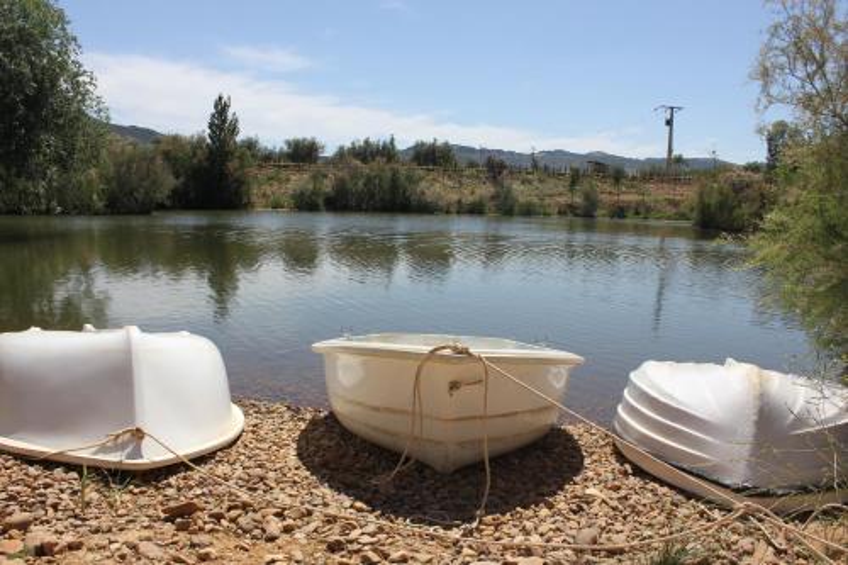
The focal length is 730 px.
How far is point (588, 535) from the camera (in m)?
5.094
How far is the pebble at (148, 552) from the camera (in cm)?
434.0
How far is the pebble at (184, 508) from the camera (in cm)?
505.9
